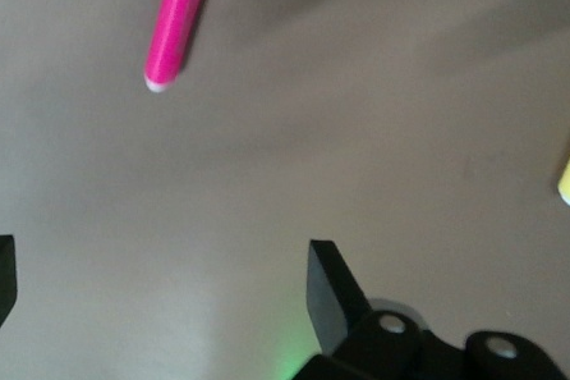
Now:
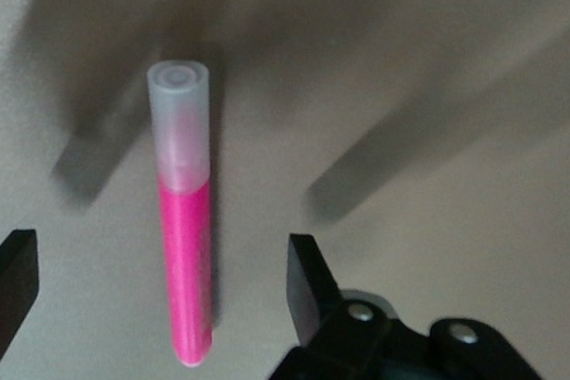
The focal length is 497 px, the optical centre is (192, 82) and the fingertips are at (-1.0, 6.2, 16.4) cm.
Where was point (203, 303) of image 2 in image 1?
[185, 26]
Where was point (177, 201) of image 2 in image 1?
out of view
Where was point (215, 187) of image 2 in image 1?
out of view
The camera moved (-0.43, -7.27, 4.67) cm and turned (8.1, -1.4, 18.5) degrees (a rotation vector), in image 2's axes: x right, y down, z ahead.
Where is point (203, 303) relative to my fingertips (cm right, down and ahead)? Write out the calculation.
Same point in image 1: (185, 26)
Lens distortion: small
Without the rotation = (185, 26) rotated by (-8.1, 1.4, -18.5) degrees = (191, 98)
Parallax in y = 98 − 303 = -205 px
Pixels from centre = 98 − 82 = 16 px
Depth = (focal length × move down − pixels from centre × move ahead) ÷ parallax = (497 × (-7.27) − 16 × 4.67) ÷ (-205) = (-3613.19 − 74.72) ÷ (-205) = -3687.91 ÷ (-205) = 18.0 cm
Right of the camera = (x − centre x) × depth ÷ focal length = (203 − 192) × 18.0 ÷ 497 = 0.4 cm
Down from the camera = (y − centre y) × depth ÷ focal length = (303 − 82) × 18.0 ÷ 497 = 8.0 cm
Offset = (right, down, depth) − fingertips = (0.4, 8.0, 18.0) − (-1.0, 6.2, 16.4) = (1.4, 1.8, 1.6) cm
If I closed now, would that point be between the fingertips? no
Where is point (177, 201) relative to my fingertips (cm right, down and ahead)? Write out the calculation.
Same point in image 1: out of view, so can't triangulate
Depth ≈ 14.6 cm
Right of the camera = (x − centre x) × depth ÷ focal length = (177 − 192) × 14.6 ÷ 497 = -0.4 cm
Down from the camera = (y − centre y) × depth ÷ focal length = (201 − 82) × 14.6 ÷ 497 = 3.5 cm
Offset = (right, down, depth) − fingertips = (-0.4, 3.5, 14.6) − (-1.0, 6.2, 16.4) = (0.6, -2.7, -1.8) cm
If I closed now, would that point be between the fingertips? no
